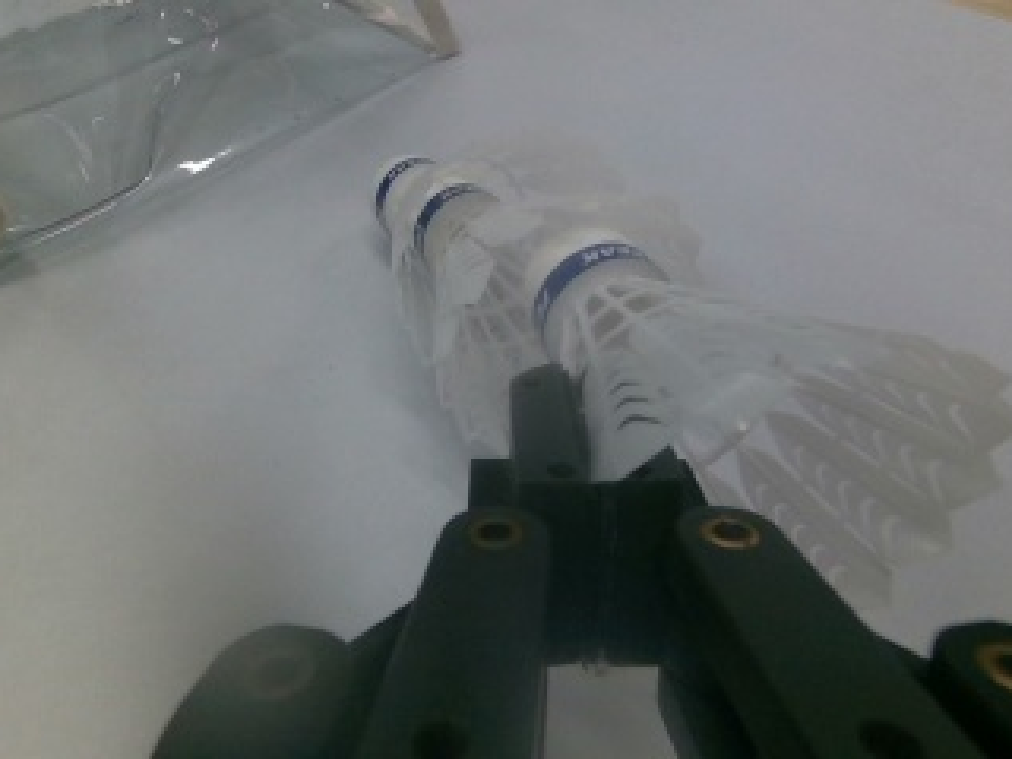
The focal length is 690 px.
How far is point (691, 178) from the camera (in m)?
0.218
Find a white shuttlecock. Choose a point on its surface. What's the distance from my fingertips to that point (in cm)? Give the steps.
Where the fingertips would meet: pixel (562, 418), depth ~ 11.2 cm
White shuttlecock: pixel (836, 422), depth ~ 11.6 cm
Ahead = object depth - fingertip depth = 11.6 - 11.2 = 0.4 cm
Right of the fingertips ~ 4.7 cm
Down from the fingertips ~ 0.1 cm
Total distance = sqrt(ahead**2 + right**2 + down**2) = sqrt(0.4**2 + 4.7**2 + 0.1**2) = 4.7 cm
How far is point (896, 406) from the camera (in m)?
0.118
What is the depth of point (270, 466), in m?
0.168
